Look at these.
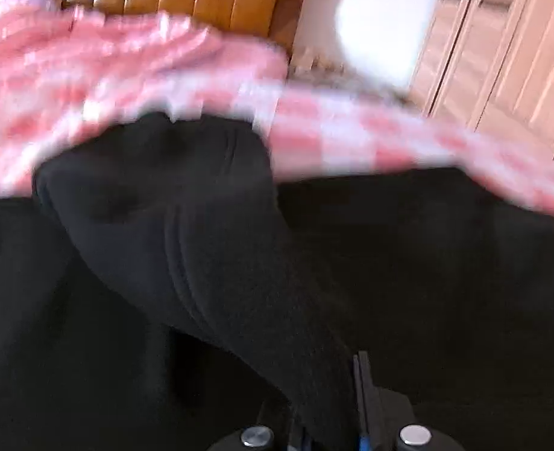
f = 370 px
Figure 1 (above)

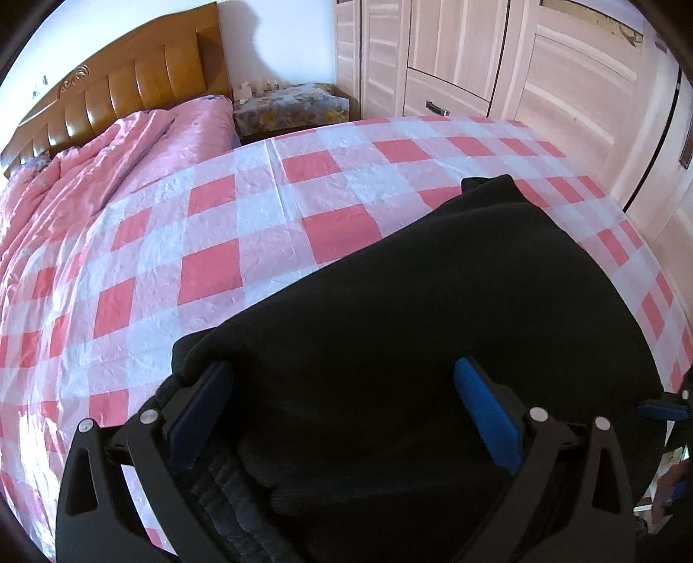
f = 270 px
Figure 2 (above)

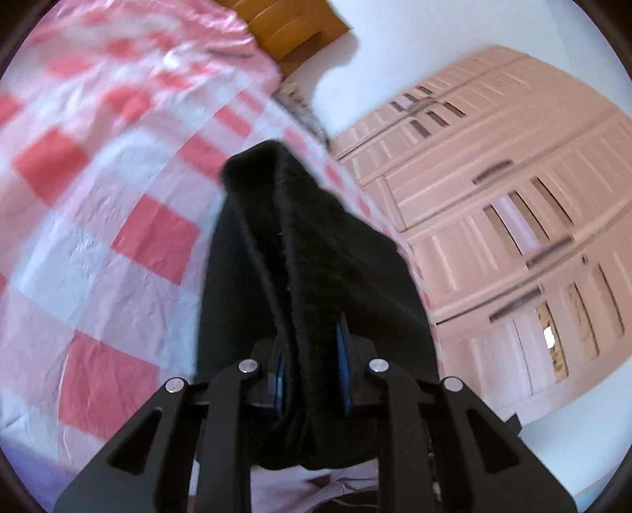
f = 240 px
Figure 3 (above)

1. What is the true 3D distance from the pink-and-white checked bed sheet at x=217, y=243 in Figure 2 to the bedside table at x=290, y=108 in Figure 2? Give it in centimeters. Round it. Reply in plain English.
116cm
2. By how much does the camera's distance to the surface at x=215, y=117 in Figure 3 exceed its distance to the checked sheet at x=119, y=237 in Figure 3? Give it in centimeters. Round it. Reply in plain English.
Depth difference is 13cm.
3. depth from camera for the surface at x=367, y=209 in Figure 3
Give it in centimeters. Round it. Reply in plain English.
Maybe 56cm.
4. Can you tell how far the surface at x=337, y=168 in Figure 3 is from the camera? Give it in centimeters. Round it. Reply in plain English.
Roughly 53cm from the viewpoint.
